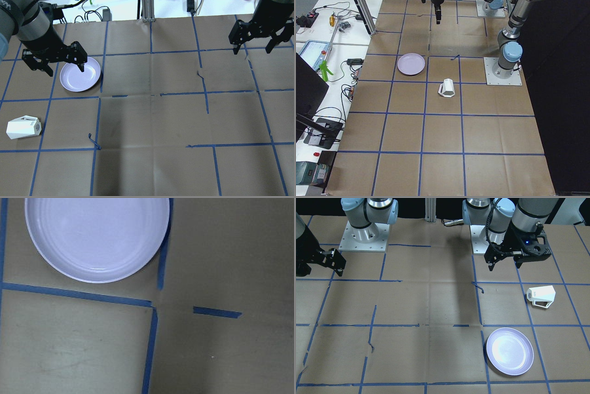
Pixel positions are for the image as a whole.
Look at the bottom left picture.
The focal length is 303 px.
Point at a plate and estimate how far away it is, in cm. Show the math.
Pixel: (97, 227)
Opposite edges: (28, 230), (166, 230)
Size in the image = 166 - 28 = 138 px
Actual size ~ 19.2 cm
Distance from the camera = focal length * actual size / size in the image = 303 * 19.2 / 138 = 42.2 cm
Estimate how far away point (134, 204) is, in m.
0.436
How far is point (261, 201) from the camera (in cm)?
43.9
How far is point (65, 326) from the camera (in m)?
0.467
